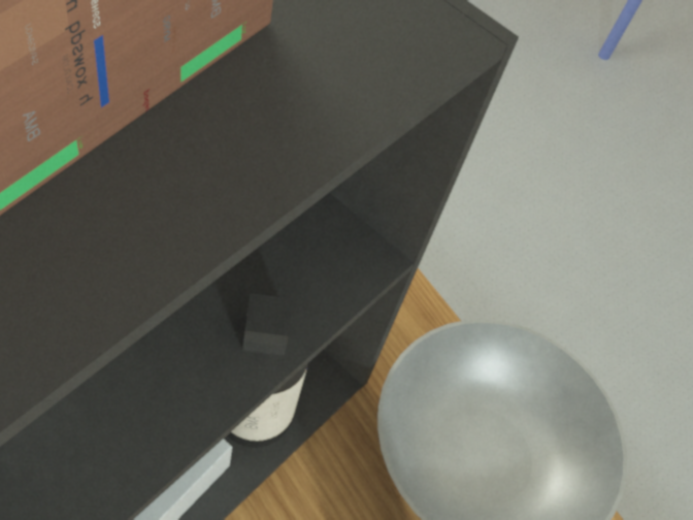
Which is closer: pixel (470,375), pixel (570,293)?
pixel (470,375)
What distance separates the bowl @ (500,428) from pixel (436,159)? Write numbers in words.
thirty centimetres
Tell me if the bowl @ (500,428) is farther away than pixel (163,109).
yes
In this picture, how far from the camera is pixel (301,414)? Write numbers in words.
sixty-four centimetres
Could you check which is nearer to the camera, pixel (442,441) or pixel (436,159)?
pixel (436,159)
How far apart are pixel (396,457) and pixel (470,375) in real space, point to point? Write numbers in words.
ten centimetres
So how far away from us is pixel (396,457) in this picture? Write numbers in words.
sixty-two centimetres
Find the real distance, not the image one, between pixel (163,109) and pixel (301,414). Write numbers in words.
thirty-seven centimetres
